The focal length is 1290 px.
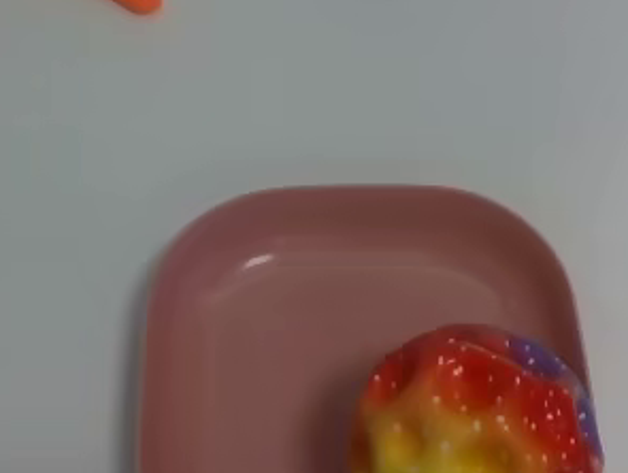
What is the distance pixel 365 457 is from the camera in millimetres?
345

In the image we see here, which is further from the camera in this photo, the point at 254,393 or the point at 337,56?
the point at 337,56

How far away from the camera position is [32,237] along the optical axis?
1.405 ft

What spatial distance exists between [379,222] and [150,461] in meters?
0.11

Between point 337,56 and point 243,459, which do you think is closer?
point 243,459

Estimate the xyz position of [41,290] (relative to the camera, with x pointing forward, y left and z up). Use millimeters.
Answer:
(417, 88, -17)

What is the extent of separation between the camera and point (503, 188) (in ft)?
1.45

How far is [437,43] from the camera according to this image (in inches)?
18.75

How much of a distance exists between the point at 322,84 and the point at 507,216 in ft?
0.30

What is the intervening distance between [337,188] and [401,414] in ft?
0.34

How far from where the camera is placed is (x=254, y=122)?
455 mm

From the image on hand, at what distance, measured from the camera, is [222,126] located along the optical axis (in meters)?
0.45

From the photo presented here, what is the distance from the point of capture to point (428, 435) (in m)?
0.33

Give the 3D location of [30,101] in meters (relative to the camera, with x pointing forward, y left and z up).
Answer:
(0.459, 0.101, 0.048)

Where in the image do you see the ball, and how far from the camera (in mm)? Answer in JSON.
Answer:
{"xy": [475, 454], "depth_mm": 327}

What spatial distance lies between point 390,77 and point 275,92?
1.66 inches

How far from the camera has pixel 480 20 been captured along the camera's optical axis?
0.48 m
